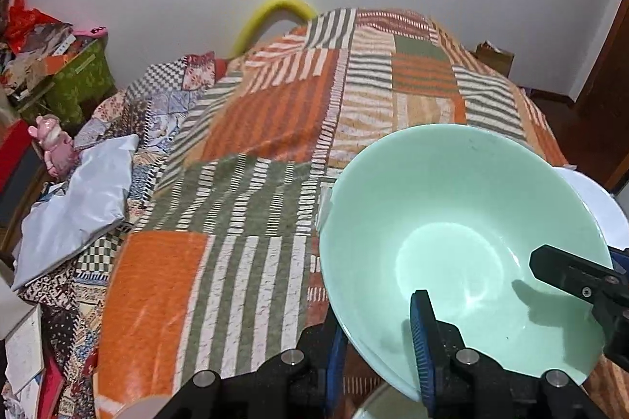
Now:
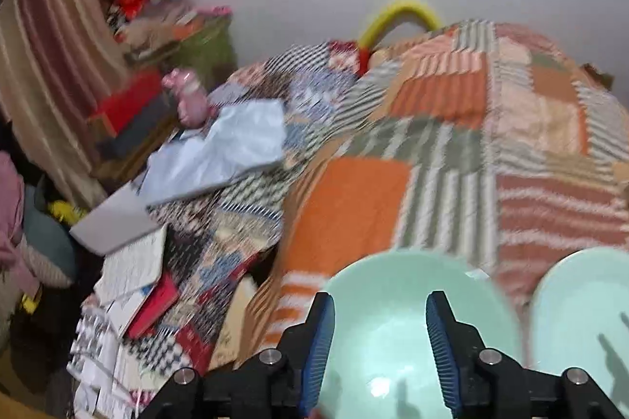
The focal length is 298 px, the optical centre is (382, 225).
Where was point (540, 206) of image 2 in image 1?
hidden
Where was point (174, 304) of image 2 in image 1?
[64, 388]
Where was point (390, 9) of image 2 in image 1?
[264, 8]
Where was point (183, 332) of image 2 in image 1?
out of view
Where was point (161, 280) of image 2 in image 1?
[47, 366]
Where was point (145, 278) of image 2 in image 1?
[34, 366]
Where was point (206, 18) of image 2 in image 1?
[82, 43]
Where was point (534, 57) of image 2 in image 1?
[401, 44]
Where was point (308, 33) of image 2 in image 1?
[181, 45]
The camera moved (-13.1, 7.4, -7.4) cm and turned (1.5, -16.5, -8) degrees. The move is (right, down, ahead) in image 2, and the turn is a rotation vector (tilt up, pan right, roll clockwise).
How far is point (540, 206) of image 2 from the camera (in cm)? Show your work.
In image 1: hidden, so can't triangulate
Estimated depth ≈ 30.9 cm
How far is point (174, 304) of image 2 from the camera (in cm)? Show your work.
In image 1: (64, 388)
Lens distortion: too large to triangulate
Estimated depth ≈ 43.5 cm
